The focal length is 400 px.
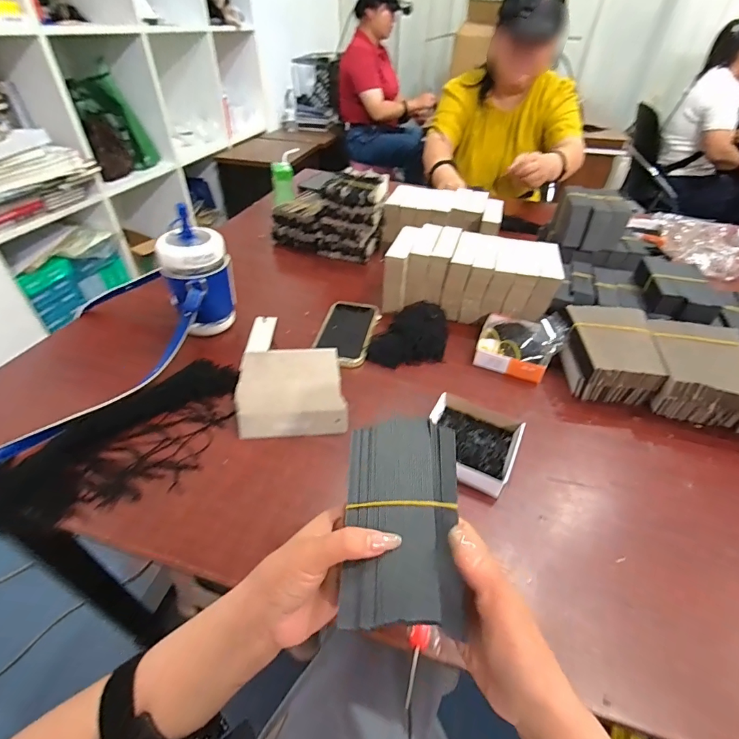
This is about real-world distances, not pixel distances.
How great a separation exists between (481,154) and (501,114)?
11.9 centimetres

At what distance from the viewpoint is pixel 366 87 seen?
2173 mm

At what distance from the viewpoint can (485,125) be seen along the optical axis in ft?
4.081

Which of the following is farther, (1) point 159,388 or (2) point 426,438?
(1) point 159,388

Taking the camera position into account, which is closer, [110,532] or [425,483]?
[425,483]

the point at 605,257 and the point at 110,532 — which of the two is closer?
the point at 110,532

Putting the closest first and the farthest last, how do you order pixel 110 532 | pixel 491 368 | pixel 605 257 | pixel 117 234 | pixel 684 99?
pixel 110 532, pixel 491 368, pixel 605 257, pixel 117 234, pixel 684 99

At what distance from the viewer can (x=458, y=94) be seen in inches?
47.77

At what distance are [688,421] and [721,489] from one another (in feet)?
0.322

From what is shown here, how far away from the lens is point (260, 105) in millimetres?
2337

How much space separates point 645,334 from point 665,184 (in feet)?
6.292

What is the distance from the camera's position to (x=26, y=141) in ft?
3.932

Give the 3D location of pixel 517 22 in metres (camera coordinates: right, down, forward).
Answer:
(0.380, -0.892, 1.025)

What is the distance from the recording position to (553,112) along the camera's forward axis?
1.157 m

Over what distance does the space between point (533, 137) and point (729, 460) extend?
110.6 centimetres

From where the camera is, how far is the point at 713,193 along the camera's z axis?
1.897 meters

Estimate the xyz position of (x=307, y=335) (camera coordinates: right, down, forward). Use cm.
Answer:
(-10.3, -5.6, 65.5)

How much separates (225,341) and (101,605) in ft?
2.889

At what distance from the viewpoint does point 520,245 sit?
67.5 centimetres

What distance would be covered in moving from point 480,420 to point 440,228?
384 millimetres

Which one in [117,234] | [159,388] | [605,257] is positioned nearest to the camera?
[159,388]

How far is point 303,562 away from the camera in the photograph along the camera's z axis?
244 millimetres

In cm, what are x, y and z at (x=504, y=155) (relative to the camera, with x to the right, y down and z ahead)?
(43.1, -68.5, 127.6)
